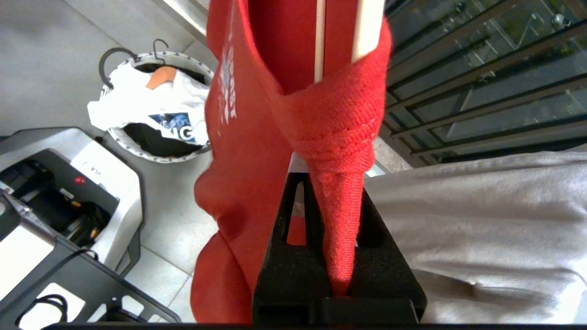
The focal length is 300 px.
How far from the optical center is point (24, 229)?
0.393 m

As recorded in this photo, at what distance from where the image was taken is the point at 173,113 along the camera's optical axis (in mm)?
959

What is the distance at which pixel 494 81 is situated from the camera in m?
0.846

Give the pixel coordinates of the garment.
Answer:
(339, 133)

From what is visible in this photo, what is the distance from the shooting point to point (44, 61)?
116.7 cm

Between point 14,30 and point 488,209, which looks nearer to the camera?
point 488,209

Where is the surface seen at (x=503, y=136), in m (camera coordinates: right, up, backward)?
(0.688, 0.097, -0.977)

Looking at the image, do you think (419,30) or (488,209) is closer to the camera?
(488,209)

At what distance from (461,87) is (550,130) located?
10.62 inches

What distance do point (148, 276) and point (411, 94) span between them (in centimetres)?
126.3

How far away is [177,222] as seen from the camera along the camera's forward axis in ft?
4.147

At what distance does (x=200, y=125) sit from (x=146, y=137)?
17.9 centimetres

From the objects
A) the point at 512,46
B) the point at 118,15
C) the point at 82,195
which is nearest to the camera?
the point at 512,46

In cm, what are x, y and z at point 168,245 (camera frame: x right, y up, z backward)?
(-53.2, -33.5, -124.7)

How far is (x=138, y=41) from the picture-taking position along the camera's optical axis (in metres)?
1.276

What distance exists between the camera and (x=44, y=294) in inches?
16.11

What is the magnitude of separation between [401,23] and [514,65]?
0.324 meters

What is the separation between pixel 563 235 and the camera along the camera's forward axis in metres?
0.341
